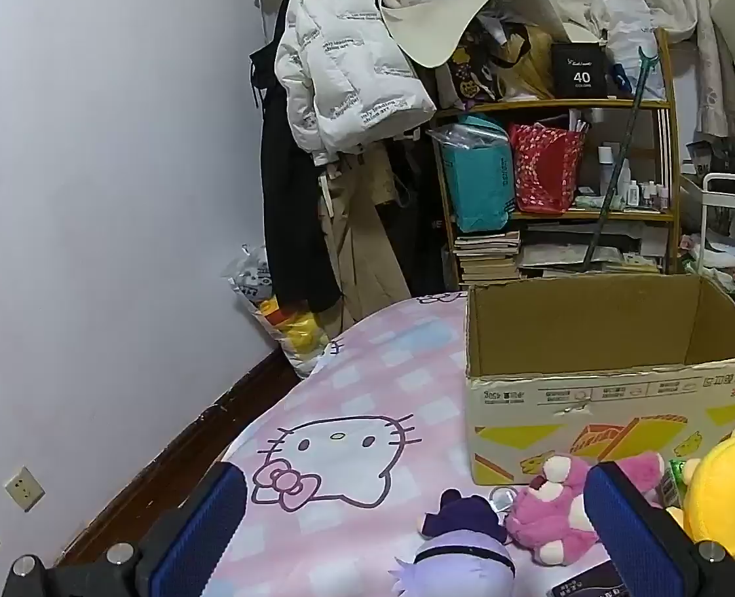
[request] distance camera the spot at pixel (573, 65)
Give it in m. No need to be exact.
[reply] 0.85
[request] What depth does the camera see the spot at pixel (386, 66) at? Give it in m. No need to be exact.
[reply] 0.81
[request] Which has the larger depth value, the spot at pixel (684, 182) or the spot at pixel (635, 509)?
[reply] spot at pixel (684, 182)
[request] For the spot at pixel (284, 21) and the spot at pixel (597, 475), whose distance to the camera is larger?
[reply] spot at pixel (284, 21)
